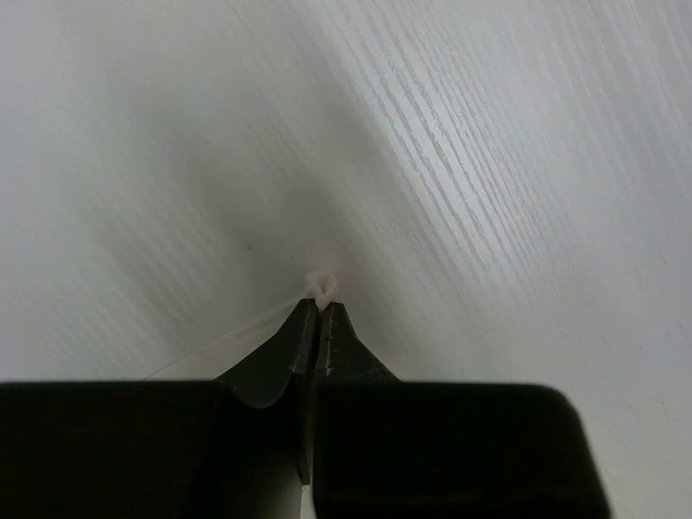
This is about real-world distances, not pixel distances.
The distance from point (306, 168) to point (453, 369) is 3.5 inches.
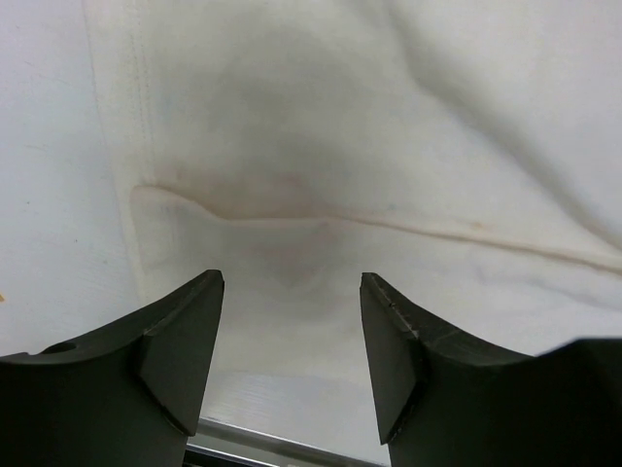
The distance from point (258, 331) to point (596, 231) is 7.1 inches.
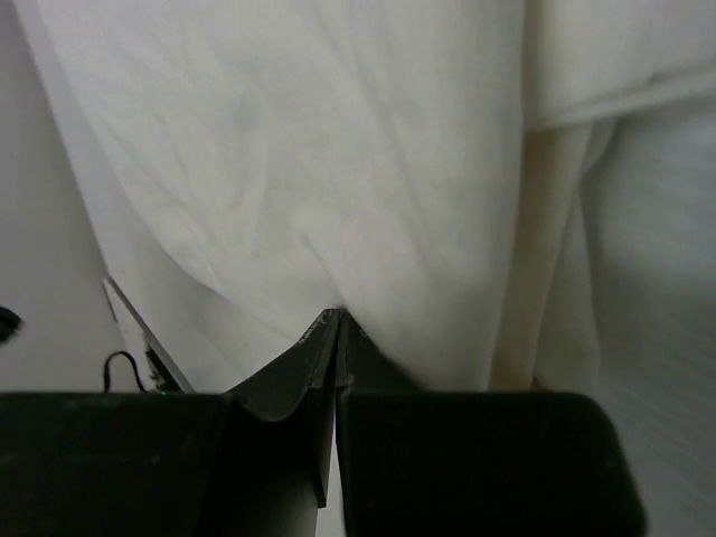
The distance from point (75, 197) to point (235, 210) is 23.5 inches.
